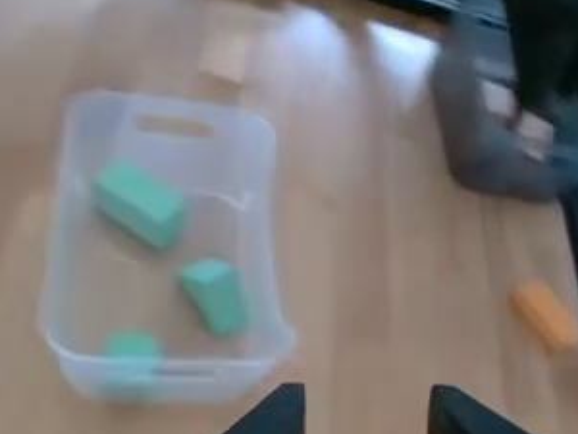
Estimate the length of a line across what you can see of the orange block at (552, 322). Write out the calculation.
True span ~ 6.4 cm
Edge pixels: (521, 287), (572, 345)
Apparent span = sqrt((572 - 521)**2 + (345 - 287)**2) = 77 px
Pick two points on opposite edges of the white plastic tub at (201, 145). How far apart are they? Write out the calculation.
True span ~ 16.2 cm
Edge pixels: (52, 246), (272, 246)
Apparent span = 272 - 52 = 220 px
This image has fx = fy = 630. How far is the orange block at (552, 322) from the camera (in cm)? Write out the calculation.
Depth = focal length * true span / apparent span = 630 * 6.4 / 77 = 52.4 cm
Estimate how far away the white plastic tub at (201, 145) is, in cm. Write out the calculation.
Depth = focal length * true span / apparent span = 630 * 16.2 / 220 = 46.4 cm
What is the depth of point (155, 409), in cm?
40.2
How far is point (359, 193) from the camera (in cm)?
55.9
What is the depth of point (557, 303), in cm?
54.5
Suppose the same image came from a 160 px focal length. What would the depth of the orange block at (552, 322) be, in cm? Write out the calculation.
Depth = focal length * true span / apparent span = 160 * 6.4 / 77 = 13.3 cm
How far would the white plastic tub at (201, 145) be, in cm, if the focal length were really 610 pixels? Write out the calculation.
Depth = focal length * true span / apparent span = 610 * 16.2 / 220 = 44.9 cm
